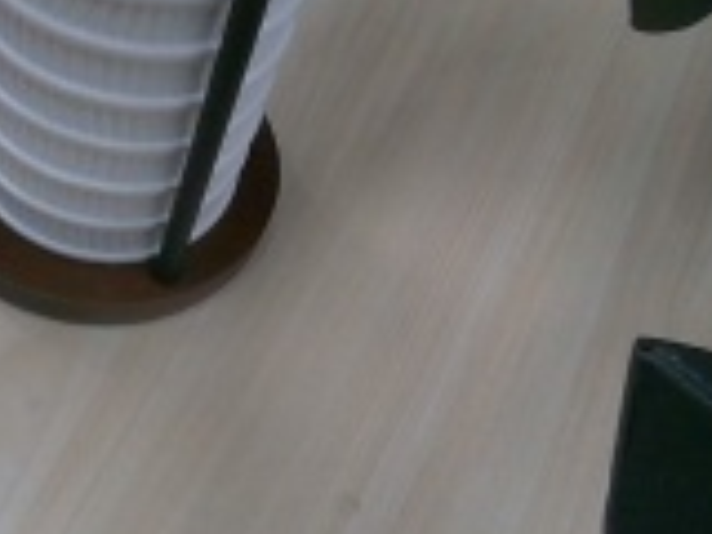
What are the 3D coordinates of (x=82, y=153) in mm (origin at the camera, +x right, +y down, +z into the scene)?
(-63, -26, 217)

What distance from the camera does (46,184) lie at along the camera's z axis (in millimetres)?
226

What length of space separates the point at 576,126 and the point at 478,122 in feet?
0.126

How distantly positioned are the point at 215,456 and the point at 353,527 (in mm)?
40

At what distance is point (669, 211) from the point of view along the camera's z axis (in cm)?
35.7

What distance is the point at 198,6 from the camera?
7.41 inches

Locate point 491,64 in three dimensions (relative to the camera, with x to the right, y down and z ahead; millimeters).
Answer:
(46, -72, 369)

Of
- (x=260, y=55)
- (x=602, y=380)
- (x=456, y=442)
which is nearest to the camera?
(x=260, y=55)

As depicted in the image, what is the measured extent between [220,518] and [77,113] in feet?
0.345

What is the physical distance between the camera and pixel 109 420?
0.790 feet

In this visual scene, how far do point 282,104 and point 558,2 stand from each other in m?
0.136

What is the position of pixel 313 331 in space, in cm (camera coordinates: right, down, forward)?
(-1.3, 1.9, 27.8)

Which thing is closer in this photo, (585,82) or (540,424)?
(540,424)

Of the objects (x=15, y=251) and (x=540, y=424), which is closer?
(x=15, y=251)

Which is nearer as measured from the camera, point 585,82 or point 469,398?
point 469,398

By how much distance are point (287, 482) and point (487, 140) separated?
150mm

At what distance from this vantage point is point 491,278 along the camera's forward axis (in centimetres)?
31.3

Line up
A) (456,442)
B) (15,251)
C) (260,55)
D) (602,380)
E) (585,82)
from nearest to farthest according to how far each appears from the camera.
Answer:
1. (260,55)
2. (15,251)
3. (456,442)
4. (602,380)
5. (585,82)

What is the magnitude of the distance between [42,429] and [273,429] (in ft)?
0.202

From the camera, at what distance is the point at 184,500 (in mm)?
237

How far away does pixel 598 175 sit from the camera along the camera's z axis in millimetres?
355

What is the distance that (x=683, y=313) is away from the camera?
333mm

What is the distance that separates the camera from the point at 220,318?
0.270 metres
